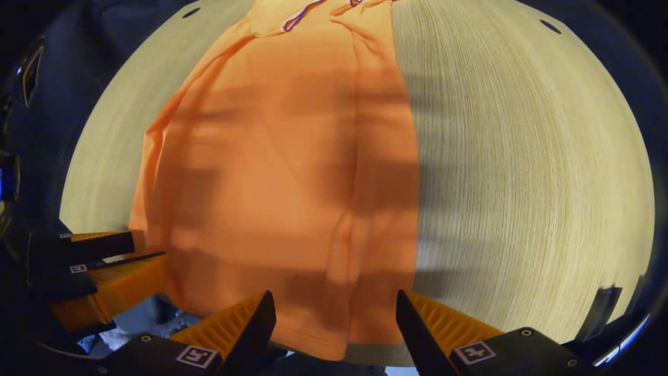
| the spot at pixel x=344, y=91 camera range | 19.5 cm |
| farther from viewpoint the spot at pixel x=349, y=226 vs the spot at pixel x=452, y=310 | the spot at pixel x=349, y=226 |
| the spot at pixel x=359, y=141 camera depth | 18.1 cm |
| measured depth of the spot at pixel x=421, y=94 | 19.2 cm |
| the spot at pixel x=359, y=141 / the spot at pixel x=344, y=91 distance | 5.8 cm |
